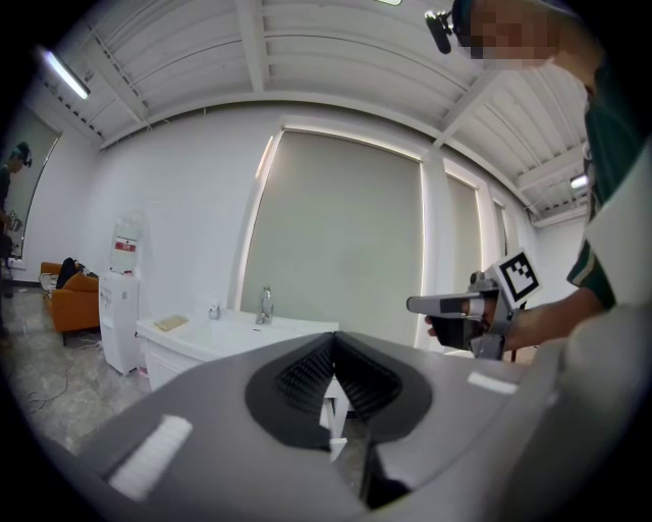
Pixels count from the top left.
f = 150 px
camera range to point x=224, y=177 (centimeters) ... 100.1
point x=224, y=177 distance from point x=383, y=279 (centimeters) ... 154.1
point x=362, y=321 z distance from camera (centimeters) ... 116.5
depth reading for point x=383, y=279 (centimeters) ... 123.0
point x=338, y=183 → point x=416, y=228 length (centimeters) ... 83.8
